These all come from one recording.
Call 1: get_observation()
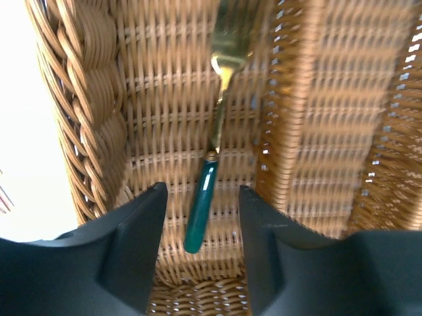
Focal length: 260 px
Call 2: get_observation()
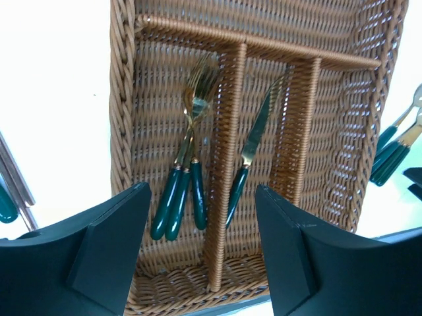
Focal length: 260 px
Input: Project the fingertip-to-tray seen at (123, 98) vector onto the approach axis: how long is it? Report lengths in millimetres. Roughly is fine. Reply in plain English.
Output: Roughly 78 mm.
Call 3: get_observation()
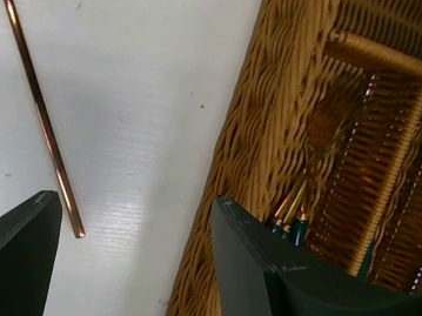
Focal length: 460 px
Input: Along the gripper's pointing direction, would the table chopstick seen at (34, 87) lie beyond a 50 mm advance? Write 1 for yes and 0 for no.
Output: 1
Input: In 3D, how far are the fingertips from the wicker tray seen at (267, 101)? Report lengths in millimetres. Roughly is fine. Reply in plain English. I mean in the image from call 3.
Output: Approximately 140 mm.
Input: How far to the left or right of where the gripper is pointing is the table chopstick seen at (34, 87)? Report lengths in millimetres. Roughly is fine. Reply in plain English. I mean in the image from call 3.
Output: 59 mm to the left, roughly.
